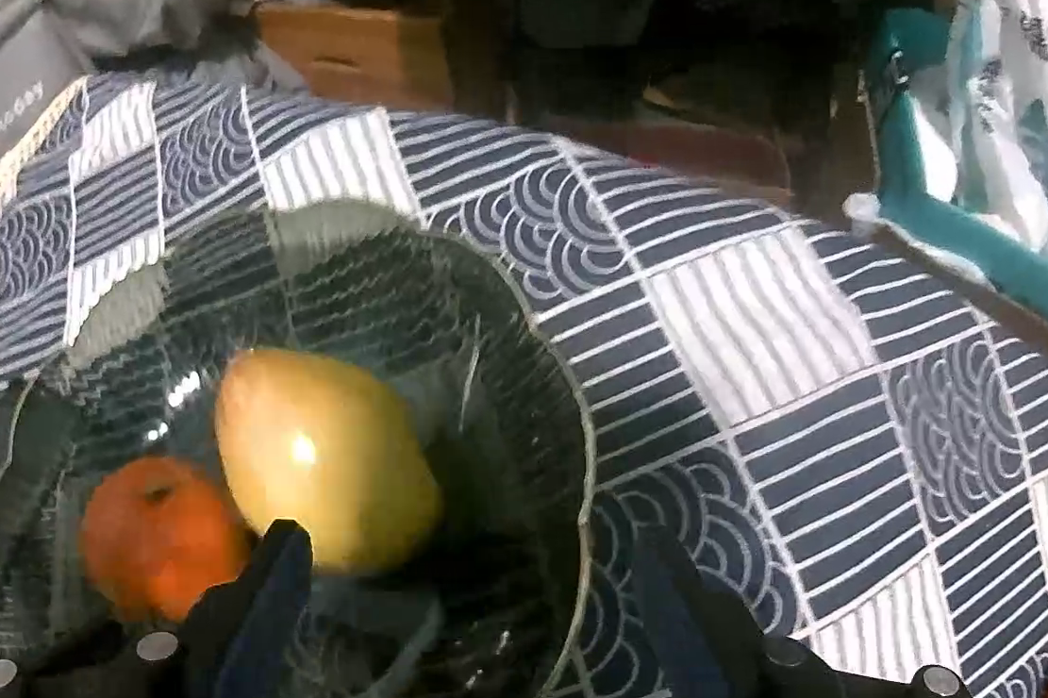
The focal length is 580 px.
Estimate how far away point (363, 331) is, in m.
0.242
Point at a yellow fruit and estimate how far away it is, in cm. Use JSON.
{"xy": [316, 442], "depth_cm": 17.0}
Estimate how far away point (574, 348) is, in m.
0.218
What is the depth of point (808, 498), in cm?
17.1
